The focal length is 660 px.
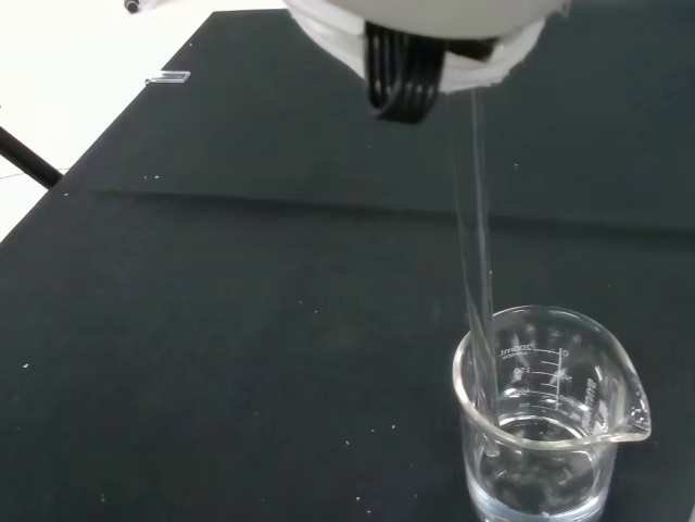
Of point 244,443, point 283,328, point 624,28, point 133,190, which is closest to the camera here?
point 244,443

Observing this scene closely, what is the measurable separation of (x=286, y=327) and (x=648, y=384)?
215 mm

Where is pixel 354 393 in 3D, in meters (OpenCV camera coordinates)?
(0.002, 0.076, 0.385)

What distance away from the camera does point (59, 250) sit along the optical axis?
1.719 ft

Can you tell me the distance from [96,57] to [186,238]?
2239mm

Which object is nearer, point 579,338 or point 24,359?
point 579,338

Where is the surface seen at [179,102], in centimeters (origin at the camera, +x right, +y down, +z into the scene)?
(-16.9, -15.8, 66.0)

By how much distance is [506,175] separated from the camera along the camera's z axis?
1.642 feet

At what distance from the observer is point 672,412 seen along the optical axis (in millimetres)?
347

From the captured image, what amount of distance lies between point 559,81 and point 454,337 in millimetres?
293

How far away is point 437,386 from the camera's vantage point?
38.0 cm

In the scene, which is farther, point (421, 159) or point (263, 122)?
point (263, 122)

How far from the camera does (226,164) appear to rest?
57.1 centimetres

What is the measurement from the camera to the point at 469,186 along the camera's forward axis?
0.50 metres

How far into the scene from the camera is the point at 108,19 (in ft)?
8.83

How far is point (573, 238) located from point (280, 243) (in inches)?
8.08

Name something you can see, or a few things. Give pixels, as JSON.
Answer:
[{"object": "beaker", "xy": [543, 434]}]

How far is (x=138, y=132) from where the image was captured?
0.63 metres
